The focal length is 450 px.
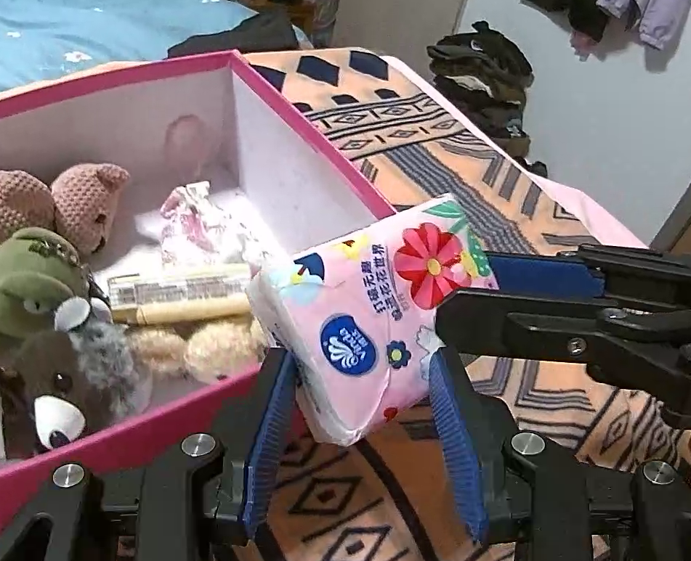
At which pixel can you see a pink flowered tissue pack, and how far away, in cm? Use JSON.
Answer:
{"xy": [376, 316], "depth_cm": 12.0}

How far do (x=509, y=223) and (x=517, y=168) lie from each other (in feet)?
0.362

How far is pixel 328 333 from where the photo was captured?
113 millimetres

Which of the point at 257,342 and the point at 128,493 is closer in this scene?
the point at 128,493

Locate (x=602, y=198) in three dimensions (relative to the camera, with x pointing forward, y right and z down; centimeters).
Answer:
(138.7, 91.3, -28.0)

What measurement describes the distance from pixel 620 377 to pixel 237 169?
31.3 cm

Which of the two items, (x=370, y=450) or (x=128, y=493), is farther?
(x=370, y=450)

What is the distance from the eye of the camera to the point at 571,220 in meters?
0.414

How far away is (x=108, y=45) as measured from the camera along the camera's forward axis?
78.7 centimetres

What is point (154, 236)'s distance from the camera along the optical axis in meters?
0.298

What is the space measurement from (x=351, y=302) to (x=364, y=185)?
0.115 m

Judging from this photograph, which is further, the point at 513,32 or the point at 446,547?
the point at 513,32

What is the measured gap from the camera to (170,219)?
0.935 ft

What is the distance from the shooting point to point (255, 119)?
0.292 metres

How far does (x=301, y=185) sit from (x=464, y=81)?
140.0 centimetres

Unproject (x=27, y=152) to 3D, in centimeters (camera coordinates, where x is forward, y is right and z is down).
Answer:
(24.1, -22.0, -8.3)

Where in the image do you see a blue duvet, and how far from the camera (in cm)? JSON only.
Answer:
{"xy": [20, 25], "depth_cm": 79.6}

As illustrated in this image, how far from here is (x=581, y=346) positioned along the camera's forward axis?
10.1 centimetres

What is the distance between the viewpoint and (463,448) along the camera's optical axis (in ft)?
0.267
